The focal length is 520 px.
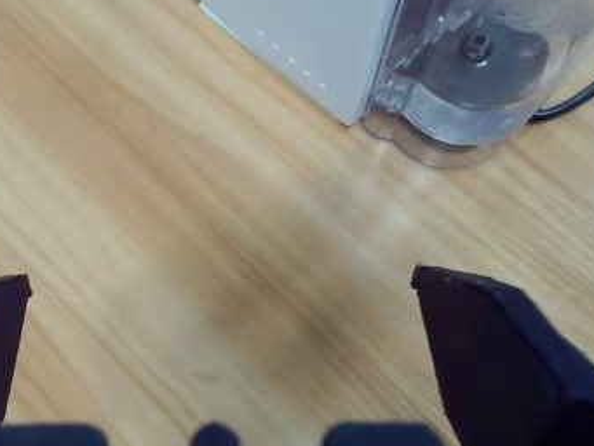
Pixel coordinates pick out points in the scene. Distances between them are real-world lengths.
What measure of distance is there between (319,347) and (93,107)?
0.194 meters

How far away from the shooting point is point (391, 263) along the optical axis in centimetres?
28.2

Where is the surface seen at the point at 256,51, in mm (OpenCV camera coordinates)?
(-25, -99, 321)

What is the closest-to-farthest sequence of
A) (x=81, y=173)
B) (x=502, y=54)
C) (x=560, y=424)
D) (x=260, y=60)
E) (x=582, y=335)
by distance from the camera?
1. (x=560, y=424)
2. (x=502, y=54)
3. (x=582, y=335)
4. (x=81, y=173)
5. (x=260, y=60)

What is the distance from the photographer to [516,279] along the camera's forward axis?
282mm

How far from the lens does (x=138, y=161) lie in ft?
0.974

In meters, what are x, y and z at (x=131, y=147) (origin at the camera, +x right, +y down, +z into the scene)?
(-0.096, -0.045, 0.300)

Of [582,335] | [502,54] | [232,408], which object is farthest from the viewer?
[582,335]

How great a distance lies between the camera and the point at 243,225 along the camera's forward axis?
286 mm

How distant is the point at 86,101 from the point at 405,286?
0.213 metres

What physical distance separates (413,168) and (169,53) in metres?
0.159

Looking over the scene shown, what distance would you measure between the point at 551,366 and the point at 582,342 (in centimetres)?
21.7

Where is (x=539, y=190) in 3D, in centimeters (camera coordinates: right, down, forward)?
(12.5, -1.5, 30.0)

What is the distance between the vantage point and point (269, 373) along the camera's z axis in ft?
0.842

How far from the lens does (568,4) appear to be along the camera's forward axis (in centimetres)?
19.7

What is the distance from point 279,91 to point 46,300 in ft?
0.586

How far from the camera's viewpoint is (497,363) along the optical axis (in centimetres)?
9.5

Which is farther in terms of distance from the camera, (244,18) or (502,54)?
(244,18)

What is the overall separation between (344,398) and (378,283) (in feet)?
0.205

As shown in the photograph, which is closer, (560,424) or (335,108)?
(560,424)

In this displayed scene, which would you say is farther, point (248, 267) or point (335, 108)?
point (335, 108)

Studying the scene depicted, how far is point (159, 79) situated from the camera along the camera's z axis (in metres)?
0.317

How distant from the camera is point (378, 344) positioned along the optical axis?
265mm
